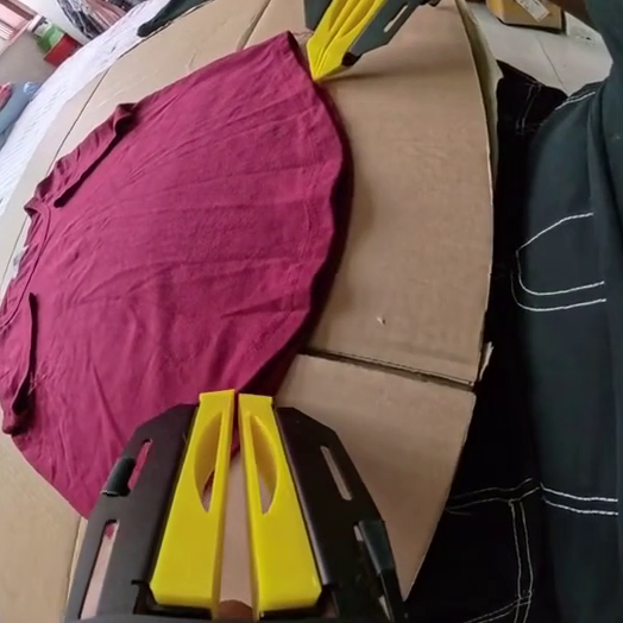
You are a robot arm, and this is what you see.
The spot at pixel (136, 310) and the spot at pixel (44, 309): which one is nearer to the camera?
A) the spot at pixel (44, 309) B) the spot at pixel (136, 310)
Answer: B
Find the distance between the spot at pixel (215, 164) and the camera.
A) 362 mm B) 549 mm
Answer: A
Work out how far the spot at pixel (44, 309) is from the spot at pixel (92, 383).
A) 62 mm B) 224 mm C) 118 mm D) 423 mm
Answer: B
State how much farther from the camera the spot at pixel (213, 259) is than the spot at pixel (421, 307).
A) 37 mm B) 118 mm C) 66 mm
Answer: C
